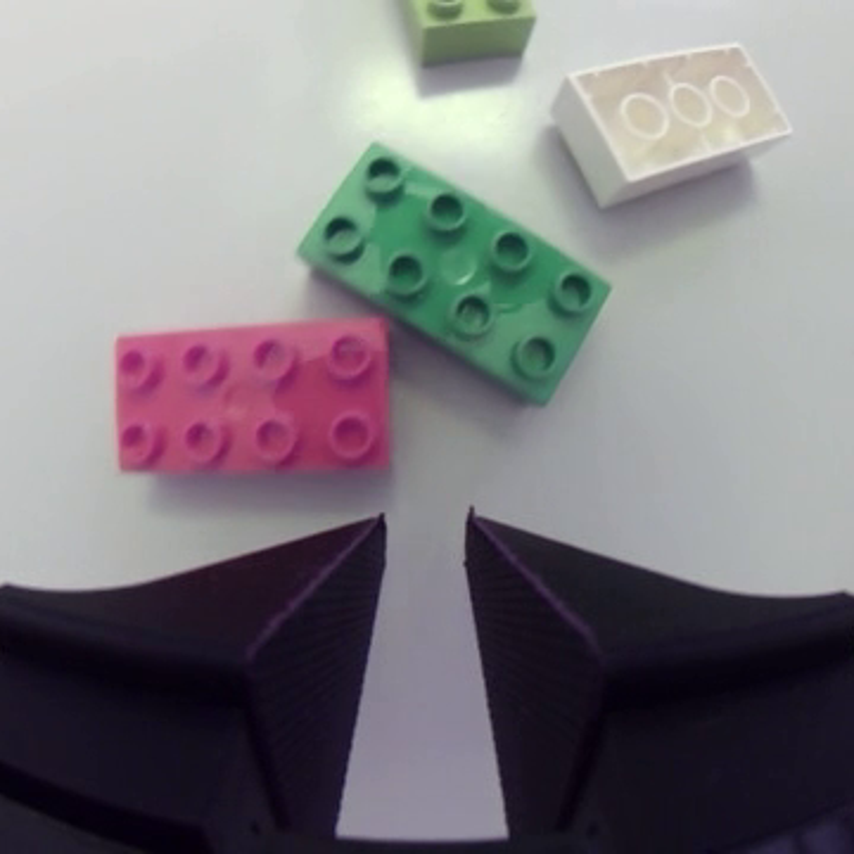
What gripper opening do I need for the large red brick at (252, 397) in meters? 0.030 m
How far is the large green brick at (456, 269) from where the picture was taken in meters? 0.112 m
